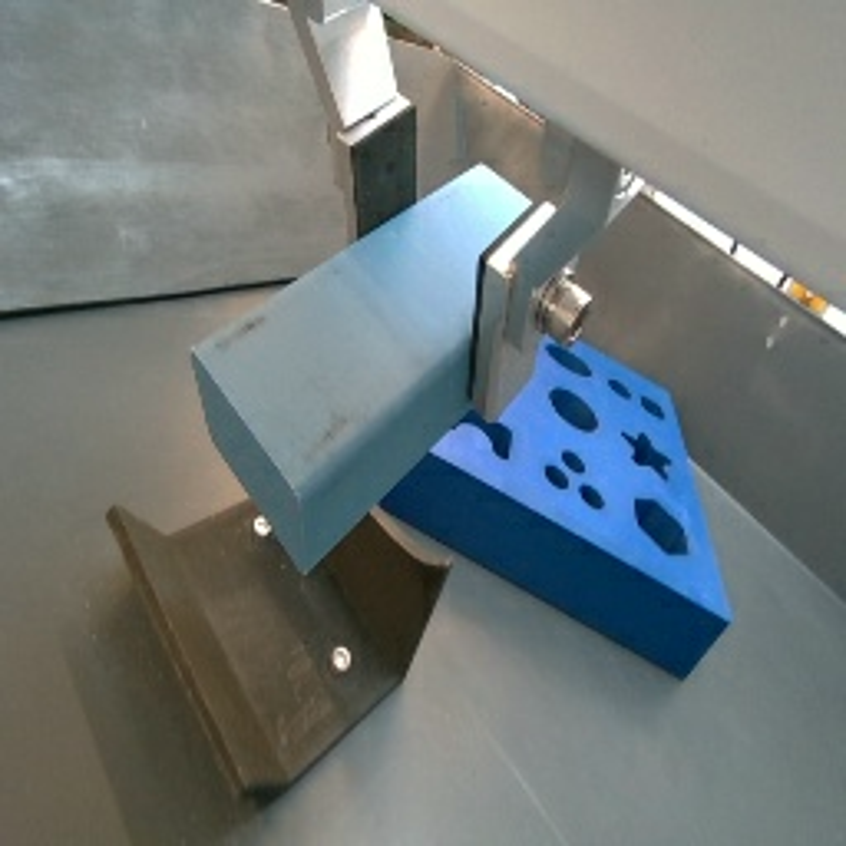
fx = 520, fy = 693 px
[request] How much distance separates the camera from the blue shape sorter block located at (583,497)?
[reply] 36.7 cm
